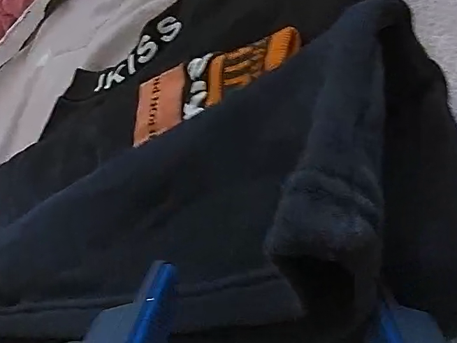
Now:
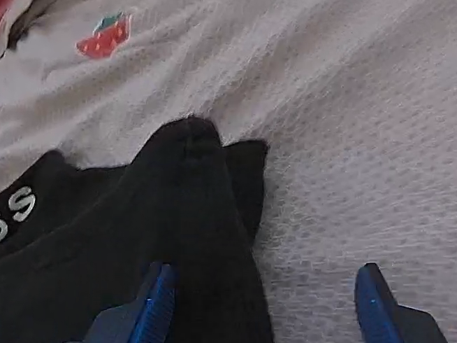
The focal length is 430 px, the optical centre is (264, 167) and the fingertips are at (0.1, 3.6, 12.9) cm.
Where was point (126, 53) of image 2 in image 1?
out of view
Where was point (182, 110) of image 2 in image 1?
out of view
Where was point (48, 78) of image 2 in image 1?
out of view
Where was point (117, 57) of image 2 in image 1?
out of view
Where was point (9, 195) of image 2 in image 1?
[156, 23]
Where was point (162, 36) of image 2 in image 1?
out of view
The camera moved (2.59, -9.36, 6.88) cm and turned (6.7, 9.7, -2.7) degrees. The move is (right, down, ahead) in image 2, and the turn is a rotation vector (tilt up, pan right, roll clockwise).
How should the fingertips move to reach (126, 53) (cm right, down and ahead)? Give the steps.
Same point in image 1: out of view, so can't triangulate
Estimated depth ~ 26.1 cm
Right of the camera ~ -8.9 cm
Down from the camera ~ -7.3 cm
Offset = (right, down, depth) - fingertips = (-8.9, -7.3, 26.1) - (0.1, 3.6, 12.9) = (-9.0, -10.9, 13.2) cm
If I closed now, would that point be between the fingertips? no
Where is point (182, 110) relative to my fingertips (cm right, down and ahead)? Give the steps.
Same point in image 1: out of view, so can't triangulate
Estimated depth ~ 21.5 cm
Right of the camera = (x - centre x) * depth / focal length = (182 - 264) * 21.5 / 430 = -4.1 cm
Down from the camera = (y - centre y) * depth / focal length = (110 - 167) * 21.5 / 430 = -2.9 cm
Offset = (right, down, depth) - fingertips = (-4.1, -2.9, 21.5) - (0.1, 3.6, 12.9) = (-4.2, -6.5, 8.6) cm
If I closed now, would that point be between the fingertips? no
